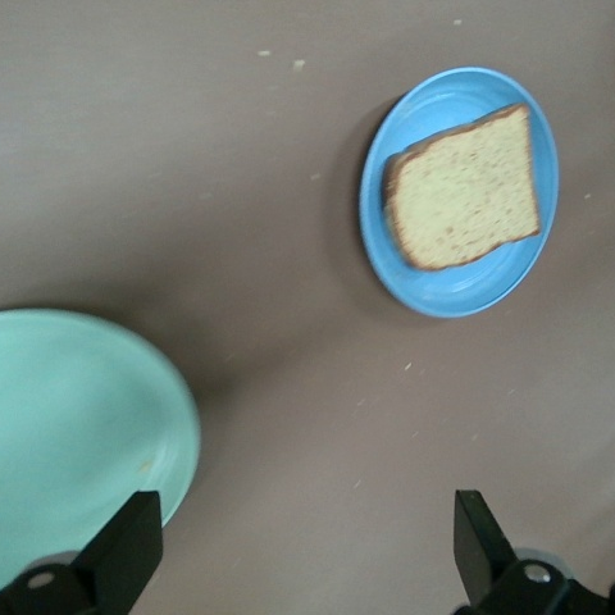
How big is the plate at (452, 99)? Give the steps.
True span ≈ 20.2 cm
Edge pixels: (459, 68), (459, 315)
Span in the image = 315 − 68 = 247 px
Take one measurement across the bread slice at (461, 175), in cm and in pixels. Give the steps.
True span ≈ 11.0 cm
Edge pixels: (444, 131), (491, 250)
Span in the image = √((491 − 444)² + (250 − 131)²) = 128 px
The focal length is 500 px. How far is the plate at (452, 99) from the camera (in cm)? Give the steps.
Distance = focal length × true span / span in the image = 500 × 20.2 / 247 = 40.9 cm
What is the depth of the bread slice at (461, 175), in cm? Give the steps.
Distance = focal length × true span / span in the image = 500 × 11.0 / 128 = 43.0 cm
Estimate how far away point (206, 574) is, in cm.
41.5
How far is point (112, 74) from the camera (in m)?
0.300
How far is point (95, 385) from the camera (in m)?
0.333
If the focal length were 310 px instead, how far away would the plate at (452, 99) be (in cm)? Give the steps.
Distance = focal length × true span / span in the image = 310 × 20.2 / 247 = 25.4 cm
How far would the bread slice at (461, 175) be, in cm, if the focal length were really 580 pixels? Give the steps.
Distance = focal length × true span / span in the image = 580 × 11.0 / 128 = 49.8 cm
